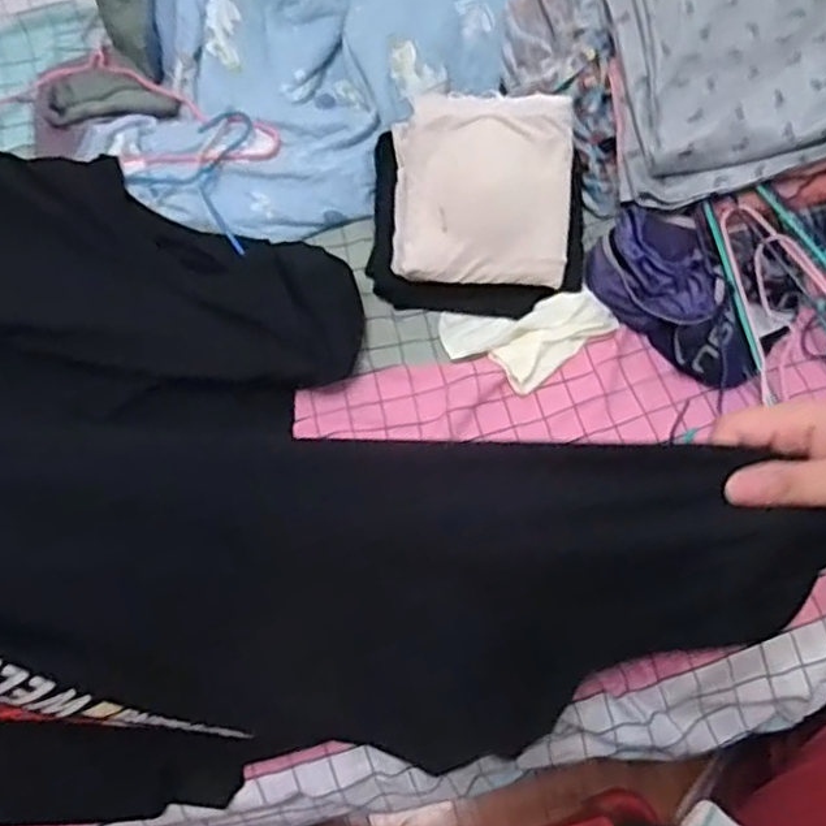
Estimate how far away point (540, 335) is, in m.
0.732
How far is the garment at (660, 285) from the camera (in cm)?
73.4
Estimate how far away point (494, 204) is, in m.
0.713
